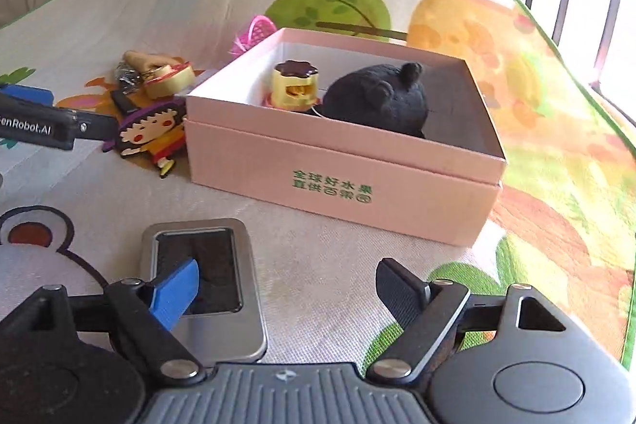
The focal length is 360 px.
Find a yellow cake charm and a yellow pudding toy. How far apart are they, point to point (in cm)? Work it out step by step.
Yellow cake charm: at (169, 78), depth ≈ 33.6 cm
Yellow pudding toy: at (294, 86), depth ≈ 32.9 cm
Offset in the image plane ≈ 12.5 cm
Depth offset = 33.6 − 32.9 = 0.7 cm
Straight-line distance = √(offset in the image plane² + depth offset²) = √(12.5² + 0.7²) = 12.5 cm
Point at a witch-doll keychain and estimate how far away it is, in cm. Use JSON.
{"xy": [148, 134], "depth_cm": 28.7}
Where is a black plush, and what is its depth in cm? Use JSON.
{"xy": [377, 98], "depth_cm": 25.3}
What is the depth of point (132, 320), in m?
0.07
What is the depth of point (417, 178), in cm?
19.4
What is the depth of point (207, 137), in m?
0.23
